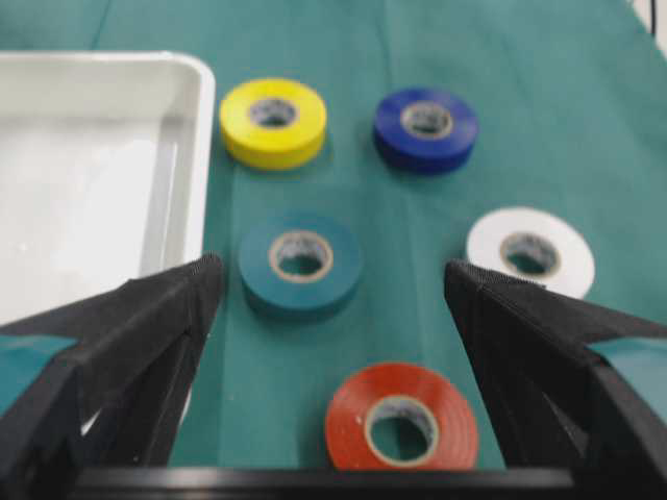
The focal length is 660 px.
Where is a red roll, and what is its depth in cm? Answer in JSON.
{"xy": [413, 393], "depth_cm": 33.9}
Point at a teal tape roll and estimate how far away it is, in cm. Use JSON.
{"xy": [299, 259], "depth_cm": 40.8}
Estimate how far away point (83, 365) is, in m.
0.094
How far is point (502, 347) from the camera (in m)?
0.132
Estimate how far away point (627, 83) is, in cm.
54.5
